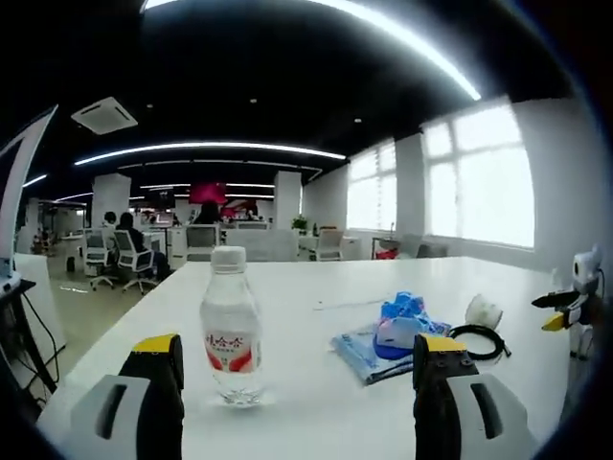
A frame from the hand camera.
**Checking: how far is the bottle @ (231, 326) from the surface at (445, 104) (m)? Just the number.**
3.51

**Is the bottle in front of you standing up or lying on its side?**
Standing upright

**Farther one, the surface at (316, 275) or the bottle @ (231, 326)?**
surface at (316, 275)

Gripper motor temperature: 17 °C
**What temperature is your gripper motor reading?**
My gripper motor is reading 17 °C.

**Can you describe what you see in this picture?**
A clear plastic bottle with a red and white label, a blue packet, a crumpled blue item and a black cable are on a white table in an office, with gripper fingers in the foreground and people sitting in the background.

**Is the gap between the camera and the surface at (324, 250) smaller than 2 m? Return a boolean.**
false

**The surface at (409, 172) — depth (m)? Just the number.**
2.82

